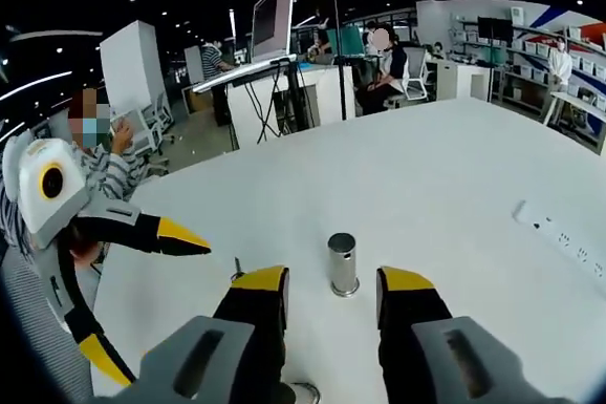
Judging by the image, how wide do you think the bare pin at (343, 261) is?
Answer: It's about 1.9 centimetres across.
